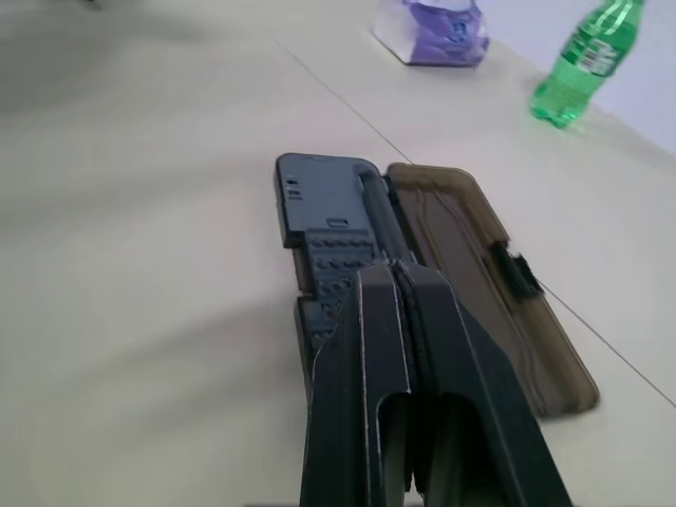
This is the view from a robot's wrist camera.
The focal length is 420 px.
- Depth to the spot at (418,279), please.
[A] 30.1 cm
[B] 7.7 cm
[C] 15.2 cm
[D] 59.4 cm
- B
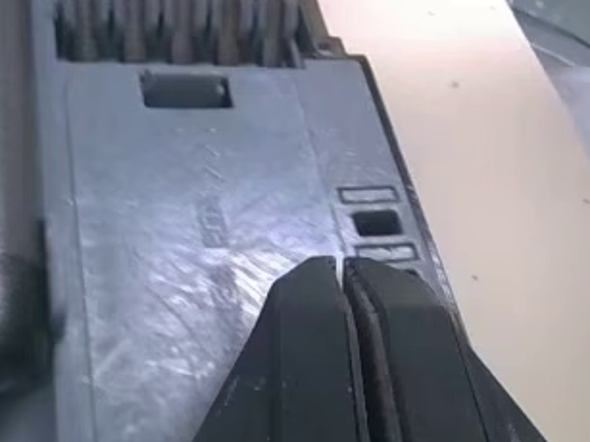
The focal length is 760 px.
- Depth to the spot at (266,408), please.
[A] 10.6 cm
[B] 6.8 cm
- B
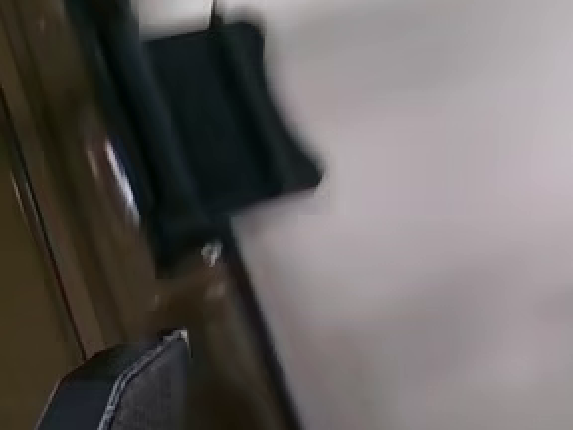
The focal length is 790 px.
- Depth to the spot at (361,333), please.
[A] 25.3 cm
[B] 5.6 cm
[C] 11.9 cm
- C
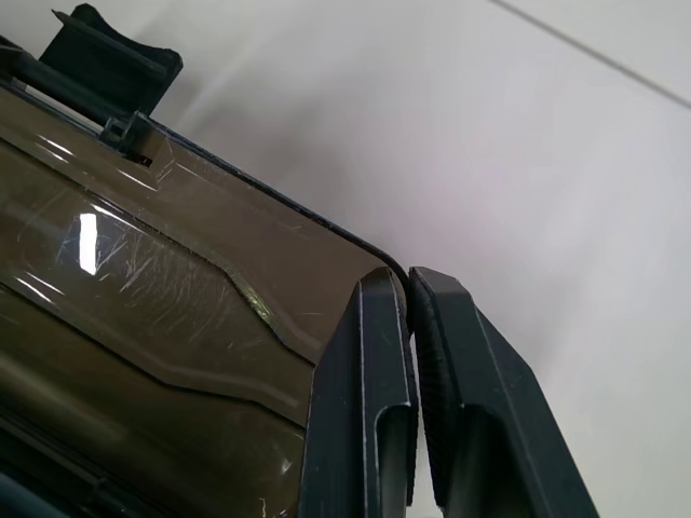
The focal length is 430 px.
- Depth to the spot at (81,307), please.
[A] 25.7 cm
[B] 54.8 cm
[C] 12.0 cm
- C
